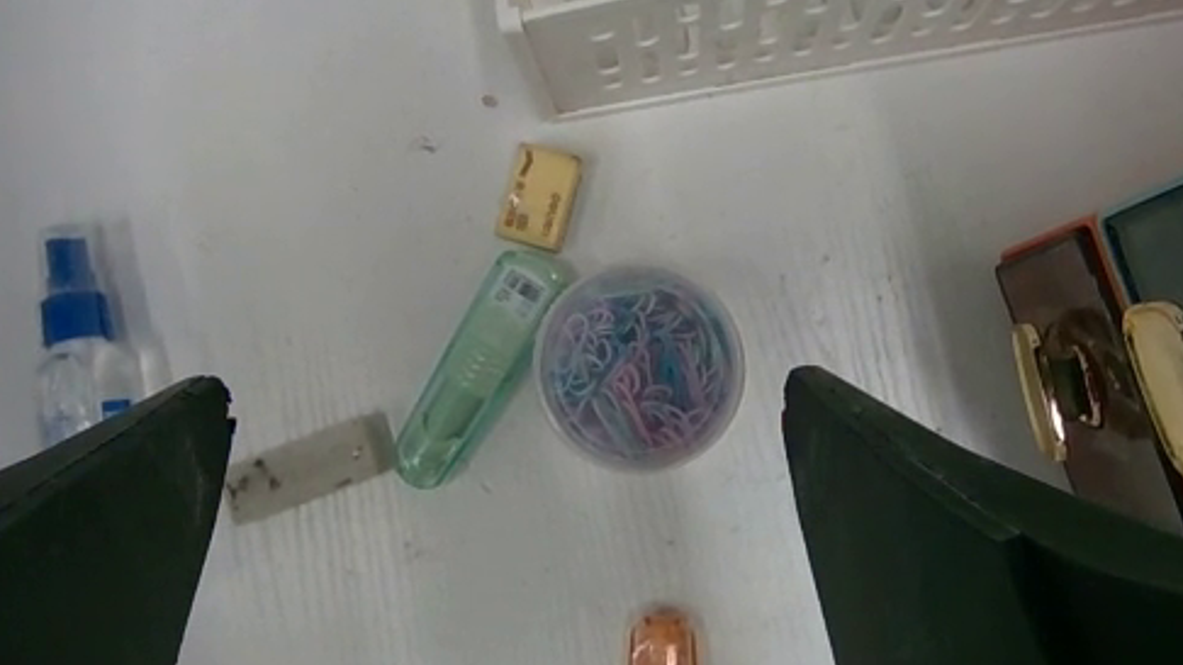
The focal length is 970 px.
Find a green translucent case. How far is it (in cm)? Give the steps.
Location: (478, 371)
Edge pixels: (415, 485), (543, 255)
Span in pixels = √((543 - 415)² + (485 - 255)²) = 263 px
Real span ≈ 8.6 cm
Distance = focal length × real span / span in pixels = 970 × 8.6 / 263 = 31.7 cm
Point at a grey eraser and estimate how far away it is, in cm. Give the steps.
Location: (310, 466)
Edge pixels: (299, 439), (321, 496)
Span in pixels = √((321 - 299)² + (496 - 439)²) = 61 px
Real span ≈ 2.0 cm
Distance = focal length × real span / span in pixels = 970 × 2.0 / 61 = 31.8 cm
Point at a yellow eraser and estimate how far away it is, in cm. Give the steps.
Location: (539, 193)
Edge pixels: (526, 247), (554, 146)
Span in pixels = √((554 - 526)² + (247 - 146)²) = 105 px
Real span ≈ 3.5 cm
Distance = focal length × real span / span in pixels = 970 × 3.5 / 105 = 32.3 cm
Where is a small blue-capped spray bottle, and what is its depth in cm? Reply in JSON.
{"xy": [79, 366], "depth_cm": 32.6}
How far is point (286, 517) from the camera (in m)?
0.33
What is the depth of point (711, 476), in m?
0.31
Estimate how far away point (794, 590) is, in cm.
30.4
